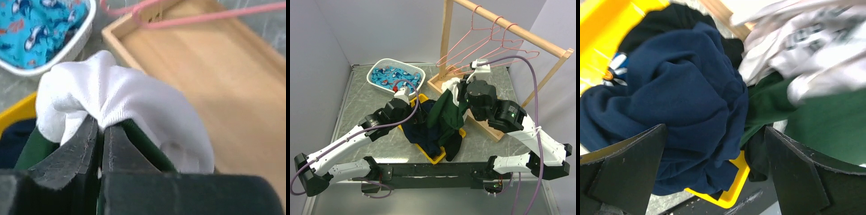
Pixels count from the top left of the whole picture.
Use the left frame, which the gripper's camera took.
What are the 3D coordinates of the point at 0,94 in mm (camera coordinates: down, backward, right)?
(-27, -630, -316)

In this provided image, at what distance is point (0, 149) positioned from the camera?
1.350ft

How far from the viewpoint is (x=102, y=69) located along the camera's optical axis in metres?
0.144

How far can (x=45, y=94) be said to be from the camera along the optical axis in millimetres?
159

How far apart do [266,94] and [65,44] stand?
0.416 metres

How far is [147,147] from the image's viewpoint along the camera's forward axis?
0.122 m

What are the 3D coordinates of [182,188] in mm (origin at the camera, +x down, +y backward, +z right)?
(9, -34, 4)

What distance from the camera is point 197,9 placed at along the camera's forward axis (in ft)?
2.207

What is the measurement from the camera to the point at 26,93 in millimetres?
627

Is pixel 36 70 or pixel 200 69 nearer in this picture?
pixel 36 70

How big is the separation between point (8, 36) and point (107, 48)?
0.223 metres

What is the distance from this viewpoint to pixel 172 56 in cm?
63.5

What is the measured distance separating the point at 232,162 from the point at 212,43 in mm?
253

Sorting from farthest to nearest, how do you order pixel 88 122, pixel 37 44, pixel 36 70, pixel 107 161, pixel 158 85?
pixel 37 44 > pixel 36 70 > pixel 158 85 > pixel 88 122 > pixel 107 161

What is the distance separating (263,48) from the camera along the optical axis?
1.903 ft

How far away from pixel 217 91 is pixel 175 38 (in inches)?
5.85

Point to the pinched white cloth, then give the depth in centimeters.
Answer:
(116, 102), 13.1 centimeters

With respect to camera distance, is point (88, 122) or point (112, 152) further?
point (88, 122)
